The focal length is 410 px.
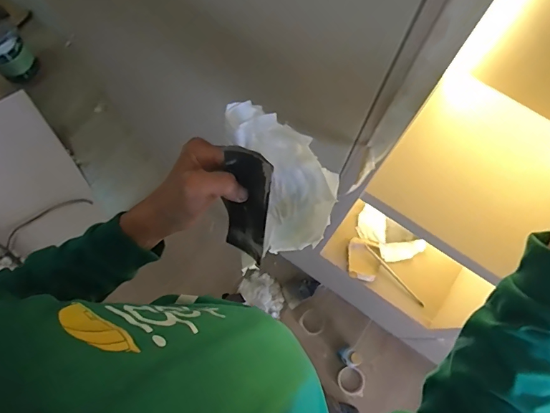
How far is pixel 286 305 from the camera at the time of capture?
4.850 ft

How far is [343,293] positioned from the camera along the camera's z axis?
1.580 metres

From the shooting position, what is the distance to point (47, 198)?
1540 millimetres

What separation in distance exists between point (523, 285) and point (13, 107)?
5.298ft

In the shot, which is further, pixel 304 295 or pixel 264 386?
pixel 304 295

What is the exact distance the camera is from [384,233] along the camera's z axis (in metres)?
1.042

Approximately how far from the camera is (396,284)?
0.988 meters

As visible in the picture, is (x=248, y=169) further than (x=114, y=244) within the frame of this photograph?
No

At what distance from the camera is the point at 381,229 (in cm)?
104.6

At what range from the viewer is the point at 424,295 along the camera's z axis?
99.3 centimetres

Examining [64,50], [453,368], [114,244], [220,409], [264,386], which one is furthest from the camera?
[64,50]

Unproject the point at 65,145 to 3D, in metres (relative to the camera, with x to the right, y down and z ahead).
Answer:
(-0.816, -0.239, 1.589)

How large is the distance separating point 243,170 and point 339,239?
2.275 feet

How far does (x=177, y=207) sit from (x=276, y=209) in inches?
3.92

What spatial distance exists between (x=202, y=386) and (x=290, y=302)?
1.193 meters

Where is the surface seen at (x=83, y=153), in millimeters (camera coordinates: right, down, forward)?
(-752, -207, 1600)

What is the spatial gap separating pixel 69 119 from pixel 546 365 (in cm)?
171.3

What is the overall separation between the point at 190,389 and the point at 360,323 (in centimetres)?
121.3

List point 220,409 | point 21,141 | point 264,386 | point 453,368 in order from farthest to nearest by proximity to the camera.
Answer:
1. point 21,141
2. point 264,386
3. point 453,368
4. point 220,409

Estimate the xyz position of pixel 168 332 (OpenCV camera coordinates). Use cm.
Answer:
(-9.5, 11.2, 36.5)

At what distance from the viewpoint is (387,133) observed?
1.403ft

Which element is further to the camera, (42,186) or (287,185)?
(42,186)

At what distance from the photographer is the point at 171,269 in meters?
1.708
